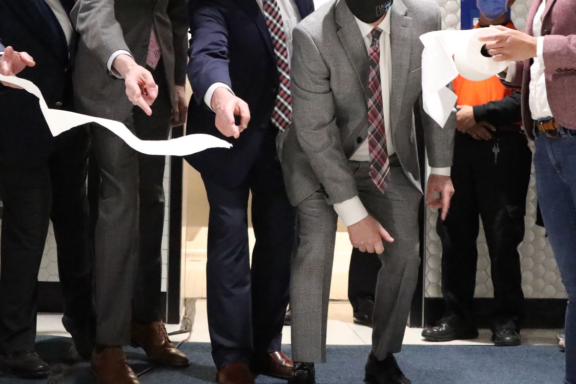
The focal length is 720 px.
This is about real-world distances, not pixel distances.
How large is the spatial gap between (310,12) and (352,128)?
0.58 metres

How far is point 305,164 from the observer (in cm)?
226

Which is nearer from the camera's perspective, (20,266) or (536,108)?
(536,108)

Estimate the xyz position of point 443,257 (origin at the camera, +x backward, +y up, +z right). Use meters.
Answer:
(-3.60, -0.31, 0.76)

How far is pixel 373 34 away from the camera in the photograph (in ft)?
7.33

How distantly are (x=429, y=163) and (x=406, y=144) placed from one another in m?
0.10

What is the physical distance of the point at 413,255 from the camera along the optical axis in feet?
7.77

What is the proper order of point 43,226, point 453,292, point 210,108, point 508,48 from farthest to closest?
1. point 453,292
2. point 43,226
3. point 210,108
4. point 508,48

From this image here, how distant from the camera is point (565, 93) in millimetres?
1789

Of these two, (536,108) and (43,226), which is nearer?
(536,108)

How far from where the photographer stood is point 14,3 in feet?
7.86

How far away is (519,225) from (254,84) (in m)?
1.76

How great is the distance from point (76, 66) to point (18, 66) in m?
0.38

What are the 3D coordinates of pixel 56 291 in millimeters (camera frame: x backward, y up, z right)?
(-3823, -521, -1231)

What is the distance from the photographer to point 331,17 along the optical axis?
7.29ft

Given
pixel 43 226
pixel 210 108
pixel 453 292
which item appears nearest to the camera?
pixel 210 108

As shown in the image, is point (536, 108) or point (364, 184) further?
point (364, 184)

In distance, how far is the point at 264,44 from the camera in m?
2.38

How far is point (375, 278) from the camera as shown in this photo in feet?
12.8

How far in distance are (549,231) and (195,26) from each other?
126cm

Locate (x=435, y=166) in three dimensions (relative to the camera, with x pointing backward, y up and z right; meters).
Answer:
(-2.29, 0.08, 0.46)

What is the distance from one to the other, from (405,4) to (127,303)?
132 centimetres

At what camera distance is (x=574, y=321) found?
202cm
